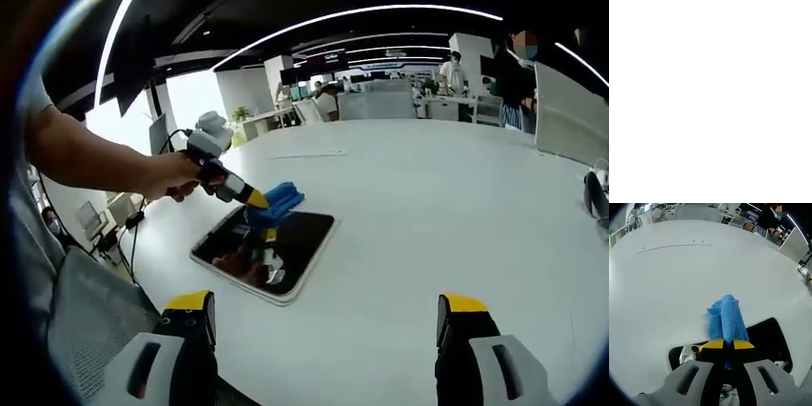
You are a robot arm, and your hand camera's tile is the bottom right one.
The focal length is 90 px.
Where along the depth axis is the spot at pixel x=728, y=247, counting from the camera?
30.6 centimeters.
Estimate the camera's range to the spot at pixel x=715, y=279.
19.7 centimeters.
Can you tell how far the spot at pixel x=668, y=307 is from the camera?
14.5 centimeters.
